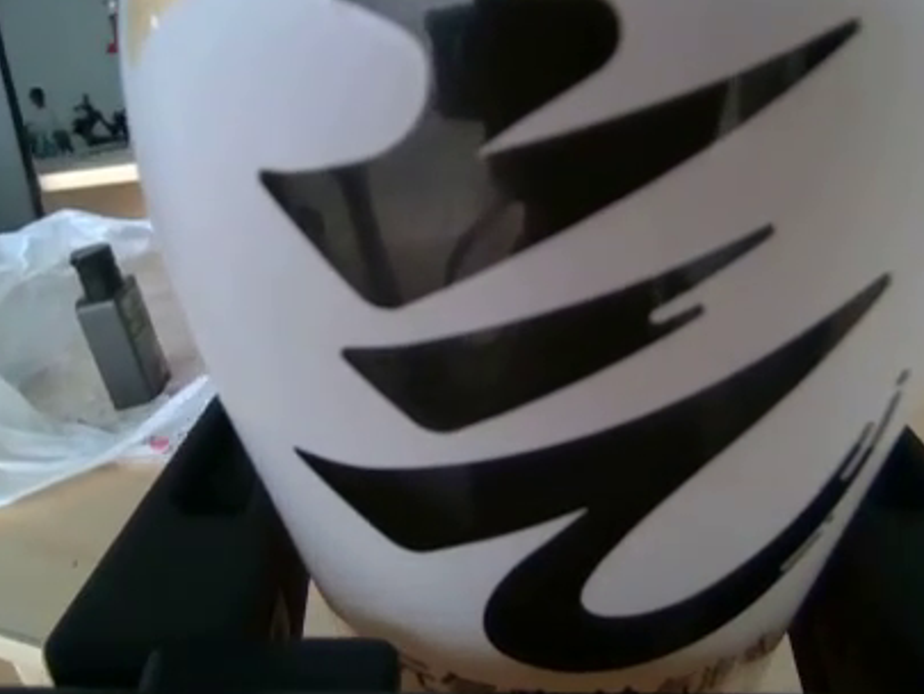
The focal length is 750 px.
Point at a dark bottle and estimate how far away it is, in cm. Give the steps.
Pixel: (110, 309)
Edge pixels: (87, 246), (145, 400)
Span in the image = √((145 - 87)² + (400 - 246)²) = 165 px
Physical span ≈ 13.8 cm
Depth = focal length × physical span / span in the image = 750 × 13.8 / 165 = 62.7 cm
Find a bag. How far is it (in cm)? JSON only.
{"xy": [26, 428], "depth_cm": 60.6}
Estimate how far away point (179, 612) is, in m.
0.07
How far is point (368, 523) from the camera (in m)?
0.07
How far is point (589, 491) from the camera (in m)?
0.06
